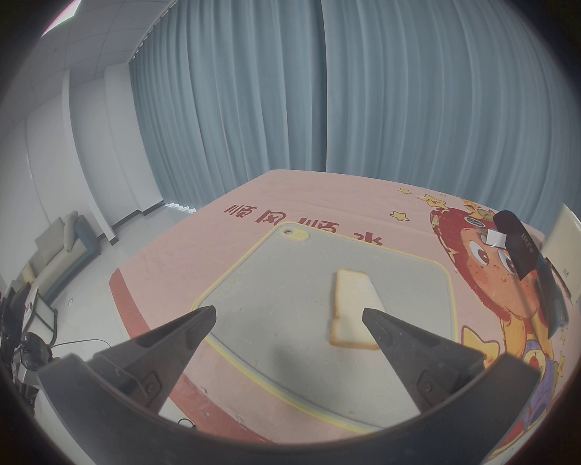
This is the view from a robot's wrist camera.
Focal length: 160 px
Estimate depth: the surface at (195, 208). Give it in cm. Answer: about 205.4 cm
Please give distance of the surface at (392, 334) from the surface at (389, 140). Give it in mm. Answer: about 994 mm
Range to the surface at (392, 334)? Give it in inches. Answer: about 2.5 in
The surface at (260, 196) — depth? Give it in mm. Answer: about 372 mm
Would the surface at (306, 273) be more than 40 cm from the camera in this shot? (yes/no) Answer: no
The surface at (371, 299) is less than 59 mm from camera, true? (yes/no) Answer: no
